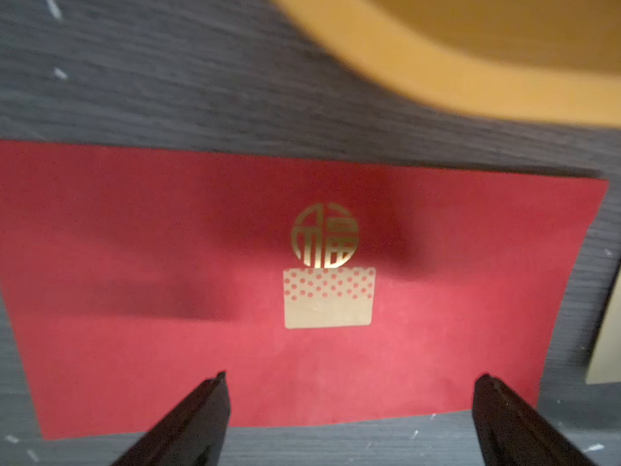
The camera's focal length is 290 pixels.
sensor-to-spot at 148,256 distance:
11.0 centimetres
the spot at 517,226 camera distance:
10.9 centimetres
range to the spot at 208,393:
9.1 centimetres
